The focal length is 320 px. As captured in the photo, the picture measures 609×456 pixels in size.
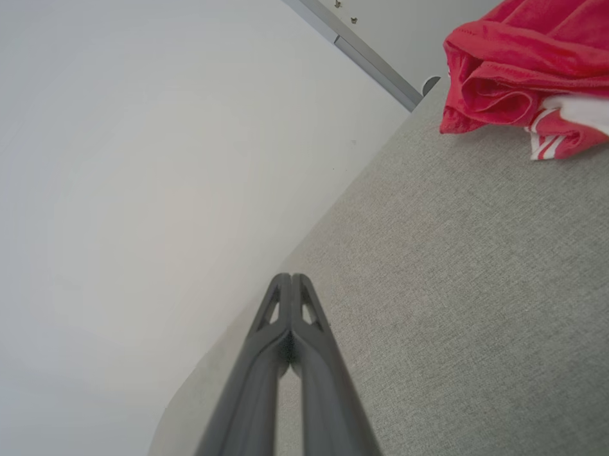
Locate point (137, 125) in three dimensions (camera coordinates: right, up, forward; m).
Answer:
(-0.273, 0.168, 0.498)

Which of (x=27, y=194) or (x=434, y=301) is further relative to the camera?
(x=27, y=194)

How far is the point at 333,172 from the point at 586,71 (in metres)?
0.44

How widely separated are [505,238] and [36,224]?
25.99 inches

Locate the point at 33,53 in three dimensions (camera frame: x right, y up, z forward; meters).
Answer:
(-0.395, 0.255, 0.421)

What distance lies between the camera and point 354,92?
0.56m

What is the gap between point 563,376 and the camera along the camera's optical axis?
0.458 ft

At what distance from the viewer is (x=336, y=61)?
21.11 inches

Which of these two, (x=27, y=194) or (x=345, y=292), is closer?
(x=345, y=292)

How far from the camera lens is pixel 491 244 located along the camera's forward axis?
197mm

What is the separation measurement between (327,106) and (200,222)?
0.31 m

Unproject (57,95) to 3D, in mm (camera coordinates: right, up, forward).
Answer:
(-375, 203, 448)

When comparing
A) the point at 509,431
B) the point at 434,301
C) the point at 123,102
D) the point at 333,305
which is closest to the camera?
the point at 509,431

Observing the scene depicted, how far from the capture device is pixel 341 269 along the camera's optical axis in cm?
30.8

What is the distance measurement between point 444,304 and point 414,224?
77mm

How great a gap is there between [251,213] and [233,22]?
0.31 metres

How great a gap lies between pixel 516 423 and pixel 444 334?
0.06 meters

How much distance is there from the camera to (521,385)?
151mm

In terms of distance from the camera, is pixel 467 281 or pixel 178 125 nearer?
pixel 467 281

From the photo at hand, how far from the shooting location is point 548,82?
0.18 meters

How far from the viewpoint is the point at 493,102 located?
0.20 metres

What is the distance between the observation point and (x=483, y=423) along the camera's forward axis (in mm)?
156

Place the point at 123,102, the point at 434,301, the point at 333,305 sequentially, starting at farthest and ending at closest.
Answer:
the point at 123,102 → the point at 333,305 → the point at 434,301
